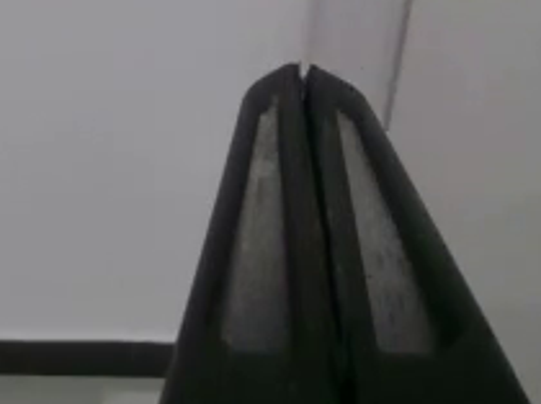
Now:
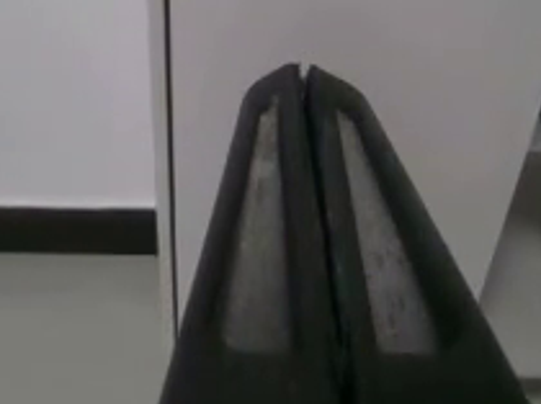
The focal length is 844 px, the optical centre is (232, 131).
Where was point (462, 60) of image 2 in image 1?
out of view
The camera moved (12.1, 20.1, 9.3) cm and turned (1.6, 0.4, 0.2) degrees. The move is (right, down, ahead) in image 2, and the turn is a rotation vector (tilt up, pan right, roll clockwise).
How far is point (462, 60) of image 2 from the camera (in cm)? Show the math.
Same point in image 1: out of view, so can't triangulate
Estimated depth ≈ 49.9 cm
